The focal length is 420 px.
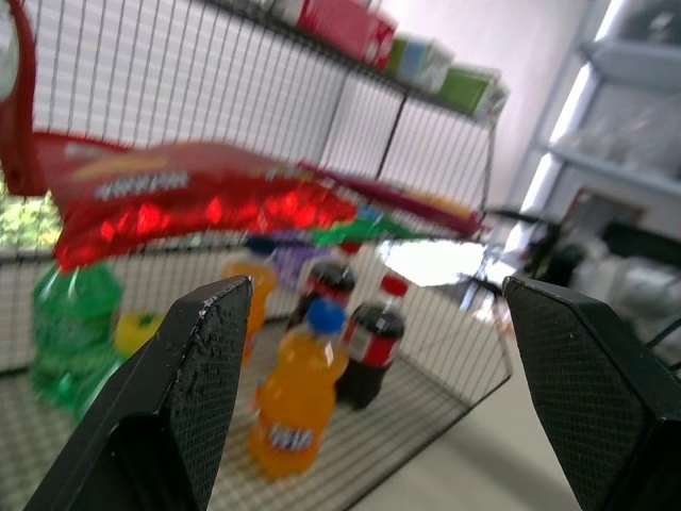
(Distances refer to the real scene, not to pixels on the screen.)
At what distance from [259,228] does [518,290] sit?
0.136m

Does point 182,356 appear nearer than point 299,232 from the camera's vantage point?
Yes

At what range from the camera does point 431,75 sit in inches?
16.12

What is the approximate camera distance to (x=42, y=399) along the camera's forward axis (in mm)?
315

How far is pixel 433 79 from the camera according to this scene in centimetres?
41.7

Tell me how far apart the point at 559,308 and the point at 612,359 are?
0.016 meters

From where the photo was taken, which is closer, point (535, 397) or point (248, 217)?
point (535, 397)

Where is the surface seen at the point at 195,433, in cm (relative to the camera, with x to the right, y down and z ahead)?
(-2.3, 2.8, 6.6)

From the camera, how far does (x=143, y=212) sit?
0.576 ft

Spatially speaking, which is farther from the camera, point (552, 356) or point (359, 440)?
point (359, 440)

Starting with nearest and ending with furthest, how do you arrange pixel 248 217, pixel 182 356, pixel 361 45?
pixel 182 356
pixel 248 217
pixel 361 45

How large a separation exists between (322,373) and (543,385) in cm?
23.4

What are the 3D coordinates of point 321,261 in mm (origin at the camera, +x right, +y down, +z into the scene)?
(-21, 4, 484)

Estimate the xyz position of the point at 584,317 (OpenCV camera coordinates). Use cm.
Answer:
(4.3, 1.1, 7.3)

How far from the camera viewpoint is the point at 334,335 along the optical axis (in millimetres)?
308

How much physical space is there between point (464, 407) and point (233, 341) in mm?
507

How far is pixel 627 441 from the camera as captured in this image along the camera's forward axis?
6.1cm

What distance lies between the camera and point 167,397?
0.058m

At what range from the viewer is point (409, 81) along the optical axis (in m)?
0.392

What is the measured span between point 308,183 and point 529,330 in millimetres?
164

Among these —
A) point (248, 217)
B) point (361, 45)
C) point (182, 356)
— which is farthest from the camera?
point (361, 45)

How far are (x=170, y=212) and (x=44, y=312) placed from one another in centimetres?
16.0

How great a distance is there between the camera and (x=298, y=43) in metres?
0.339
